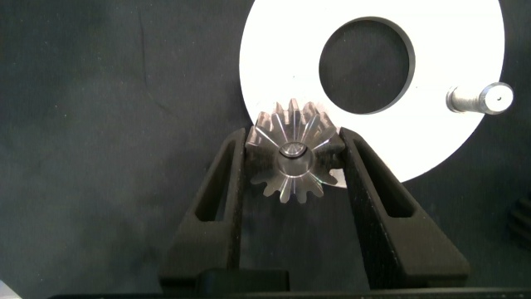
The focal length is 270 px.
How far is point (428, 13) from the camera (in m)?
0.134
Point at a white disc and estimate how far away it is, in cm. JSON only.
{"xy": [449, 29], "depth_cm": 13.5}
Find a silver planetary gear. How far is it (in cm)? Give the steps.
Location: (294, 144)
Edge pixels: (247, 141), (333, 160)
Apparent size = √((333 - 247)² + (160 - 141)²) = 88 px
Actual size ≈ 3.6 cm
Distance from the camera = focal length × actual size / apparent size = 270 × 3.6 / 88 = 11.0 cm
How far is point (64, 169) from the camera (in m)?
0.179
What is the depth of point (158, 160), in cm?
17.1
